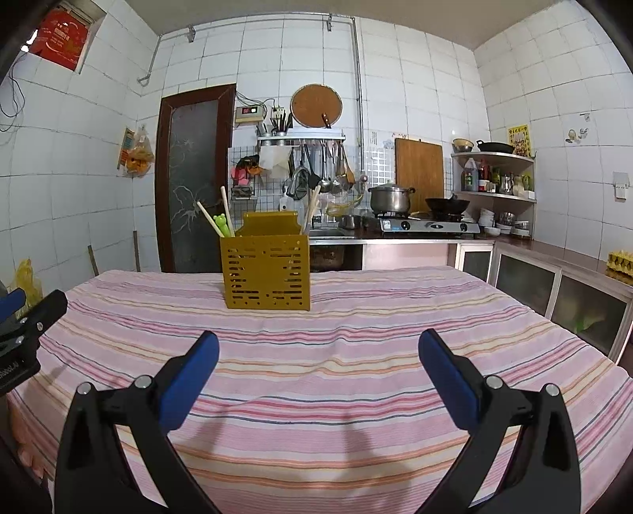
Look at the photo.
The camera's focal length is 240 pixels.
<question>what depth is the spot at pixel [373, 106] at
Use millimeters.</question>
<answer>Maybe 1563 millimeters.</answer>
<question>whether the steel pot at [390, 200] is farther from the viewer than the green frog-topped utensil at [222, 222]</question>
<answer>yep</answer>
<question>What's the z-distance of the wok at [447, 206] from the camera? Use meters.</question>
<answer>That's 1.359 meters.</answer>
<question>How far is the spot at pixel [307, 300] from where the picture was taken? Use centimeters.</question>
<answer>Maybe 41.9 centimeters.</answer>
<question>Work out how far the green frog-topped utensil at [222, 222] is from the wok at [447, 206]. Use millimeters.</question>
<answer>Around 1411 millimeters.</answer>
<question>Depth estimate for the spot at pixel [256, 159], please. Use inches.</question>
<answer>Approximately 58.6 inches.</answer>
